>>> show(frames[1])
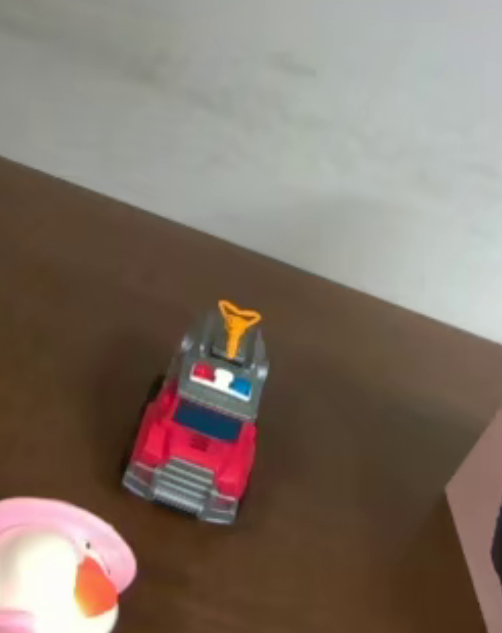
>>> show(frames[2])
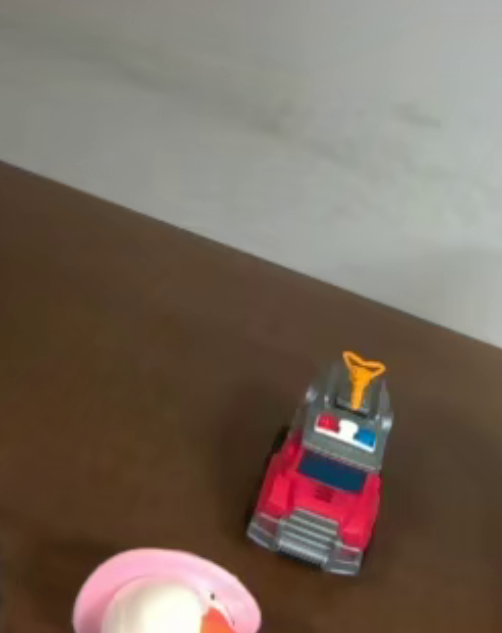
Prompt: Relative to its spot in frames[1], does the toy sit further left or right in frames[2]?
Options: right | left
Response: right

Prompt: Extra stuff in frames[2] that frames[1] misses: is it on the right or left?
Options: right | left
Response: left

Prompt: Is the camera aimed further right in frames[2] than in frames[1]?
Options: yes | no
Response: no

